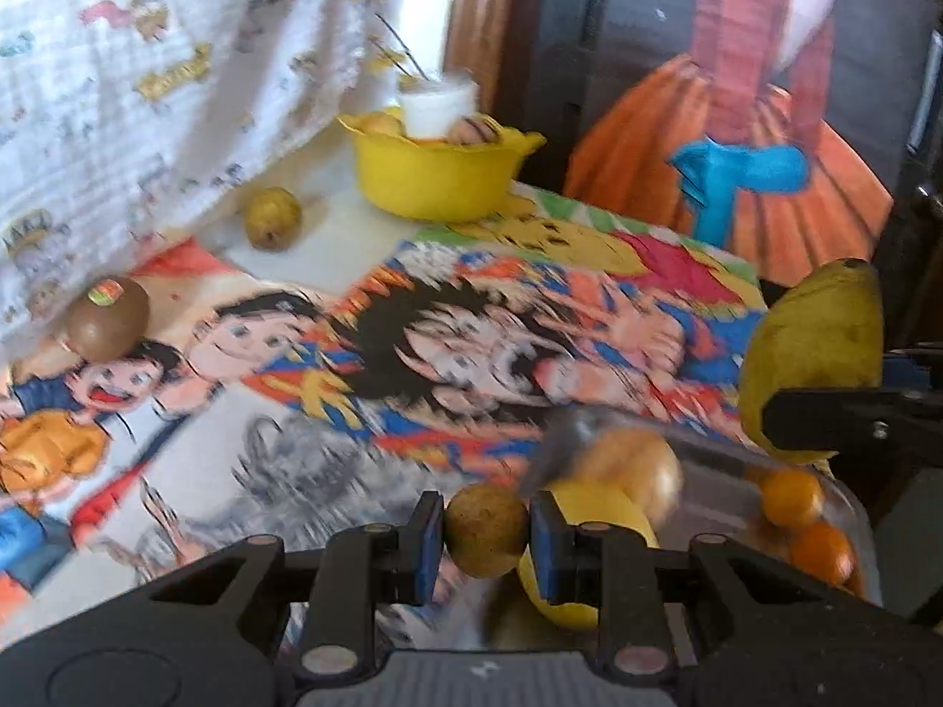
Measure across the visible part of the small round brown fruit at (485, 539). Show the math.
True size ≈ 2.6 cm
Endpoints: (485, 483), (485, 578)
Size in the image = 578 − 483 = 95 px
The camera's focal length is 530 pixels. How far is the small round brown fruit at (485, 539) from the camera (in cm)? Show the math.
Depth = focal length × true size / size in the image = 530 × 2.6 / 95 = 14.5 cm
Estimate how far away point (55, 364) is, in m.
0.262
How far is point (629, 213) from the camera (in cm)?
87.7
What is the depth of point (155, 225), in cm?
31.5
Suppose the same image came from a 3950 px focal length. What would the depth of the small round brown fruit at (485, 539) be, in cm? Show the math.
Depth = focal length × true size / size in the image = 3950 × 2.6 / 95 = 108.1 cm
